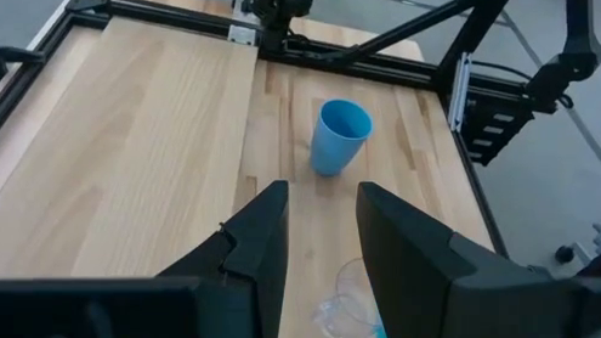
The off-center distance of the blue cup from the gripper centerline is 0.062 metres right.
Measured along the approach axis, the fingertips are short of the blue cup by 0.401 metres.
